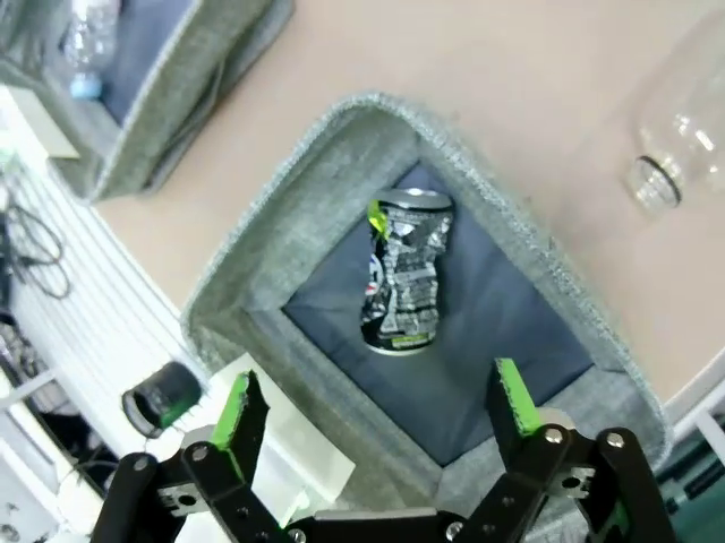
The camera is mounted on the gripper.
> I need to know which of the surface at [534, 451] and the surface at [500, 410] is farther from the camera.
the surface at [500, 410]
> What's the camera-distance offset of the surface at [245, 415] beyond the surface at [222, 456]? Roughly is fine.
3 cm
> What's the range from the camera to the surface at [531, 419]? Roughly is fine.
10 cm
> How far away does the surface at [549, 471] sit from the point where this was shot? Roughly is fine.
8 cm
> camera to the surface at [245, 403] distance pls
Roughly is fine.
12 cm
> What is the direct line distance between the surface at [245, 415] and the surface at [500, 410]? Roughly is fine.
8 cm
